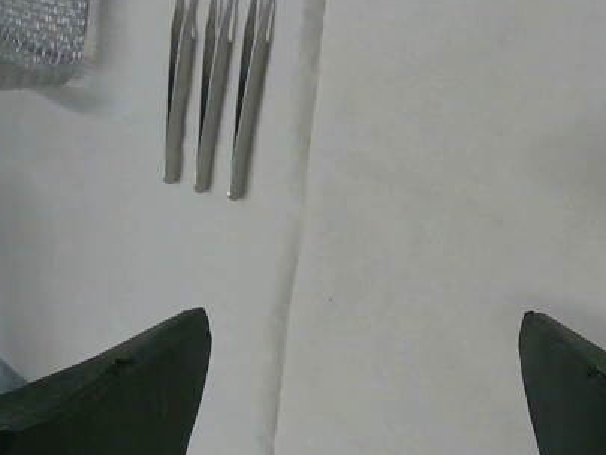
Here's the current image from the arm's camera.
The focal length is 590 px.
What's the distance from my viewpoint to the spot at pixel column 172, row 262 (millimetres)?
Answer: About 373mm.
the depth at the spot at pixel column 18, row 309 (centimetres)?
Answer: I'd say 53.0cm.
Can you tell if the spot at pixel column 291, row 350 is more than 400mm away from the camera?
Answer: no
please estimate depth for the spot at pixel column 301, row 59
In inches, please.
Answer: It's roughly 11.1in from the lens.
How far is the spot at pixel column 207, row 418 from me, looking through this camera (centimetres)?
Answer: Close to 37.4cm.
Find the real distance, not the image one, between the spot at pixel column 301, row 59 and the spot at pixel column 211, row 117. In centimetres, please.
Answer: About 7.0cm.
